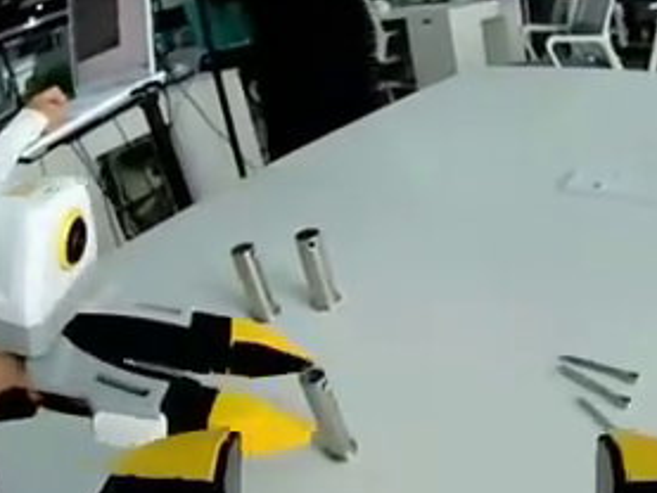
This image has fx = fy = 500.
Which is nearest the camera out of point column 217, row 363 and point column 138, row 1? -> Point column 217, row 363
Depth comparison between point column 494, row 304 and point column 570, row 451: which is farther? -> Point column 494, row 304
I'm trying to figure out if point column 402, row 55 or point column 534, row 392 is closer to the camera. Which? -> Point column 534, row 392
